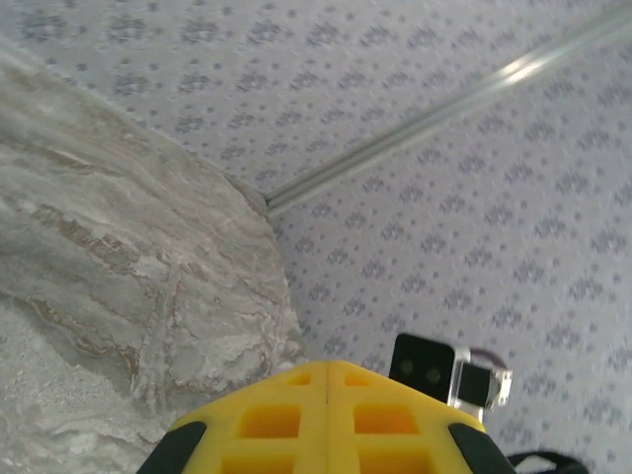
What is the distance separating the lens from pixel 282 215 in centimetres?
92.8

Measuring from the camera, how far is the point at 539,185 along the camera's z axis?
2.298ft

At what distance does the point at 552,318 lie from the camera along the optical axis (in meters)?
0.645

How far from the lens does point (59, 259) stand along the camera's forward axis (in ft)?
1.243

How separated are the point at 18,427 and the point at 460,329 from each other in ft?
2.075

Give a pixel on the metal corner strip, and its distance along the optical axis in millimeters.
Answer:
(532, 64), 736 millimeters

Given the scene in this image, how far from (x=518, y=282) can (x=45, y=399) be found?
683 mm

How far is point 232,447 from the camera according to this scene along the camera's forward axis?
5.7 centimetres

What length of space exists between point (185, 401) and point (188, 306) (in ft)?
0.397

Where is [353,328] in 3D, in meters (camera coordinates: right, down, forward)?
(0.066, 0.185, 0.790)

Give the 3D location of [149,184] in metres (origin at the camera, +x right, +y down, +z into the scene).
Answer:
(-0.242, -0.076, 0.546)

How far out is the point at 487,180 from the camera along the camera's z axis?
74.2cm

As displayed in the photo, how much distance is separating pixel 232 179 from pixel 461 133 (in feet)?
1.549

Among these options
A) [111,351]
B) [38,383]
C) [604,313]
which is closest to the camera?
[38,383]

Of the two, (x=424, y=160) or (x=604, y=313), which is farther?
(x=424, y=160)

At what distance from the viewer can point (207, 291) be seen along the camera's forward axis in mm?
560

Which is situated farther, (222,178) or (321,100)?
(222,178)

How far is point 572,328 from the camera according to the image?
2.064 feet
